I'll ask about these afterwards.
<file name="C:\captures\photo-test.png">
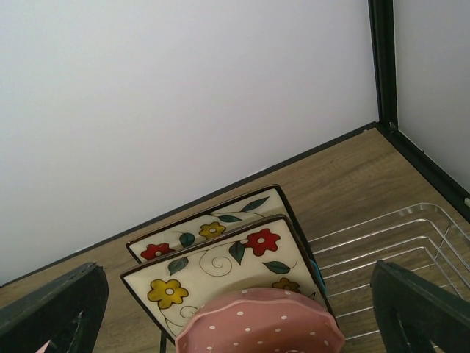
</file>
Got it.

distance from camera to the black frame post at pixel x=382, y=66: 56.6 cm
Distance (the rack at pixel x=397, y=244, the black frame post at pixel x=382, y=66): 34.8 cm
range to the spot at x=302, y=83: 59.0 cm
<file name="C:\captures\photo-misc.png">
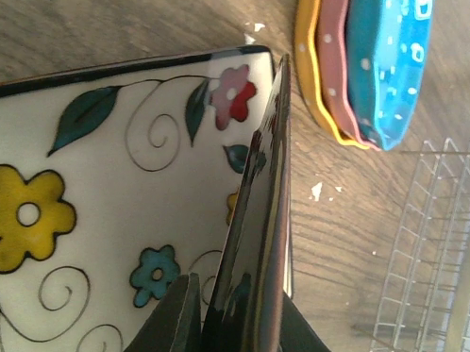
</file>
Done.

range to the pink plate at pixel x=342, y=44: 26.3 cm
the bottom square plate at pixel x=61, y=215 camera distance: 17.7 cm
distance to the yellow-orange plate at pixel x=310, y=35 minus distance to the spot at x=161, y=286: 4.9 cm
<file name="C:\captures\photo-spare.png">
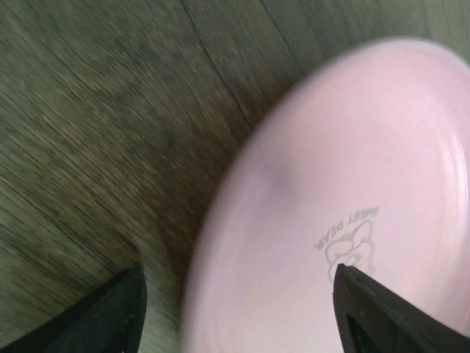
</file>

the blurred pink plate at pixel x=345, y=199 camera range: 14.0 cm
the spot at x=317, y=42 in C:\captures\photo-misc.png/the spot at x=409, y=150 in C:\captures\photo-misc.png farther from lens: The spot at x=409, y=150 in C:\captures\photo-misc.png
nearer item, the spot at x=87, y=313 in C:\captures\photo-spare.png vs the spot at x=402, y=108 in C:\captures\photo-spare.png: The spot at x=87, y=313 in C:\captures\photo-spare.png
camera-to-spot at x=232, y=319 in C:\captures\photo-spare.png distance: 11.8 cm
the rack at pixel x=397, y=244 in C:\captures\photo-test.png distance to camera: 44.4 cm
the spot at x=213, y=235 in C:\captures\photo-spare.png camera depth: 10.9 cm
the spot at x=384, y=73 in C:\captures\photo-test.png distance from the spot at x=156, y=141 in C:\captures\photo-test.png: 49.8 cm
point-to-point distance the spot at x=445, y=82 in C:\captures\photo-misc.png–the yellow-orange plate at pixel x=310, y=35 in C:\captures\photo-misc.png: 42.3 cm
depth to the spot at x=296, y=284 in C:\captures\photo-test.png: 33.1 cm
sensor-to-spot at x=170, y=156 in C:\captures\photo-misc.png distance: 21.8 cm
